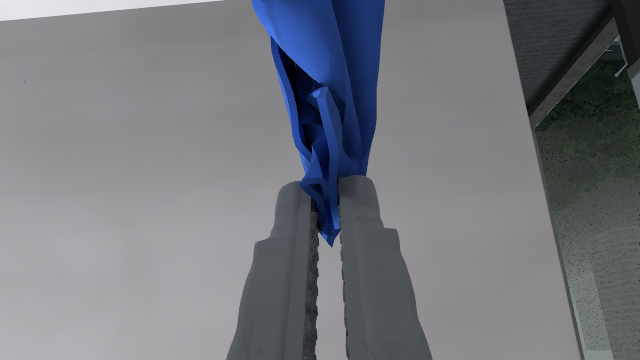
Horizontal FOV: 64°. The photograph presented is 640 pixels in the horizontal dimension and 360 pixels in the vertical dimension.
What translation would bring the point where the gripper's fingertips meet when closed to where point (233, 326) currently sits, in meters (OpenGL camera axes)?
(-0.140, -0.226, -0.643)

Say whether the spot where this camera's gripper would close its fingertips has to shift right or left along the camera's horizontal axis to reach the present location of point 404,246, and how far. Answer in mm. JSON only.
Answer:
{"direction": "right", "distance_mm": 136}

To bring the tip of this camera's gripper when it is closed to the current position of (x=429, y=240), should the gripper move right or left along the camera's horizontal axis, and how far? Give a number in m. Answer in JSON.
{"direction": "right", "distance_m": 0.178}

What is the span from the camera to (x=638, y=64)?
5.277ft

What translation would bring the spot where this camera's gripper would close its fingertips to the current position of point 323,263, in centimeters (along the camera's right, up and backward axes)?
(0.3, -13.0, -66.6)

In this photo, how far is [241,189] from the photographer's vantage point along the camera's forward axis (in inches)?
34.59

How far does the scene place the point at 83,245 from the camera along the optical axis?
0.86m

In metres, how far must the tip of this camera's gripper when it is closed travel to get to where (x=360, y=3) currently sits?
0.07

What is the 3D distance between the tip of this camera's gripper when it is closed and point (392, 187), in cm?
71.0

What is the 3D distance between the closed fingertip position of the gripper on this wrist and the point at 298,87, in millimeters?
48

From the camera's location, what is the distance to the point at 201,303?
824 mm

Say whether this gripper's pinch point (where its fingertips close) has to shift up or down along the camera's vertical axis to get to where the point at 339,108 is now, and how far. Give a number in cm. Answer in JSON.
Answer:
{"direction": "up", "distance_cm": 3.1}

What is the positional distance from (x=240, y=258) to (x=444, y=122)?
424mm

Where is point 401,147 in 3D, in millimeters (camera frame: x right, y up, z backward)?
(142, 57, -888)

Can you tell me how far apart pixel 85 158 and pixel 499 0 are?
820 mm

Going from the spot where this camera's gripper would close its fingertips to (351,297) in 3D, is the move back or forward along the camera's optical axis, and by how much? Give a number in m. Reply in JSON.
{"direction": "back", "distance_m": 0.063}

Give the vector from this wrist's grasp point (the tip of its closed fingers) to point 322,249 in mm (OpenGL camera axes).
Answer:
(1, -108, -673)

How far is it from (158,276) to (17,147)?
0.36 metres

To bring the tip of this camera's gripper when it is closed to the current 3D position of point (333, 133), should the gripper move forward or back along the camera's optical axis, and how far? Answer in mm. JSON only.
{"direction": "back", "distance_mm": 28}

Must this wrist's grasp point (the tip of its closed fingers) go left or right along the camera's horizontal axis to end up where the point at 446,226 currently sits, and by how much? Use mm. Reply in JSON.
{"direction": "right", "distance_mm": 207}
